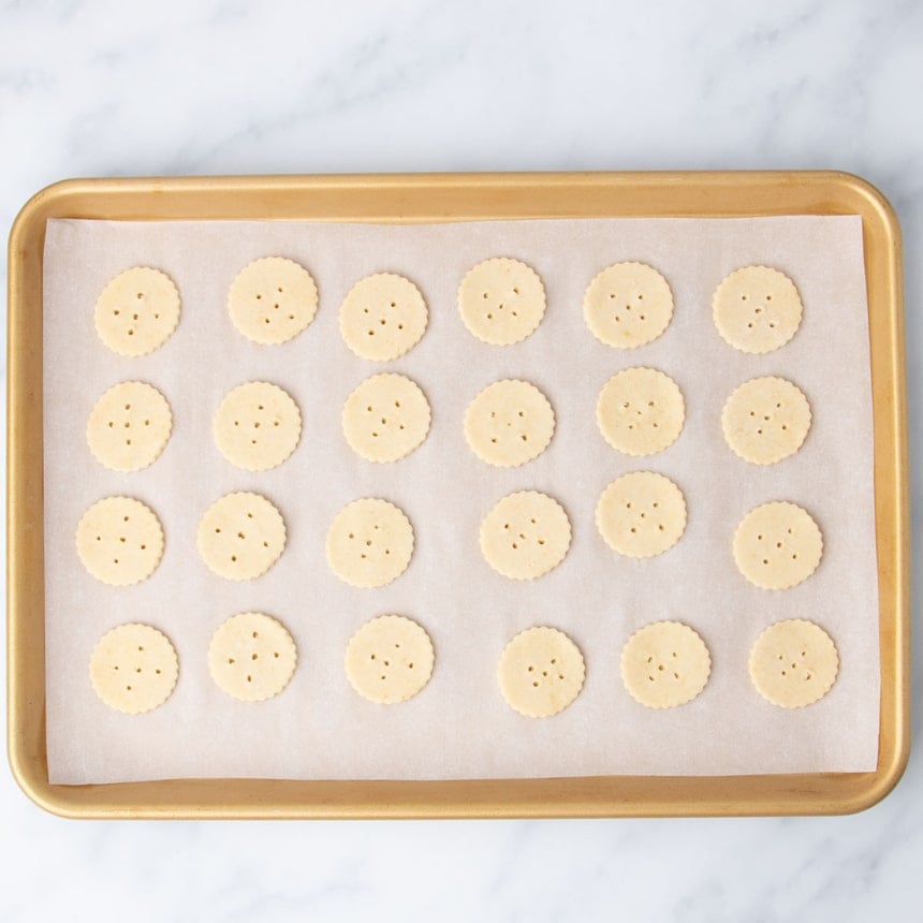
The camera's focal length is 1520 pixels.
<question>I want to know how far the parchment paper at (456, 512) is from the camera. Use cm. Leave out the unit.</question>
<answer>77.6</answer>
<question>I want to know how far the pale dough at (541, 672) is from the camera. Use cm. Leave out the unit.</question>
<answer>76.5</answer>
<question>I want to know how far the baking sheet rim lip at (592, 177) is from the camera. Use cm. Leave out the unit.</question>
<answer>76.0</answer>
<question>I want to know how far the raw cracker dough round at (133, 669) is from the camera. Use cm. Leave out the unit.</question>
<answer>76.9</answer>
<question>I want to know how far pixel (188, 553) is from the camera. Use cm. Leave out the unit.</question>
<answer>77.6</answer>
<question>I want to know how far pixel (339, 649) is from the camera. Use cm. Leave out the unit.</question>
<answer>77.3</answer>
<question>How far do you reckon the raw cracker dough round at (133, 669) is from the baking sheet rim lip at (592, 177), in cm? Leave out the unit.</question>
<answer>34.0</answer>
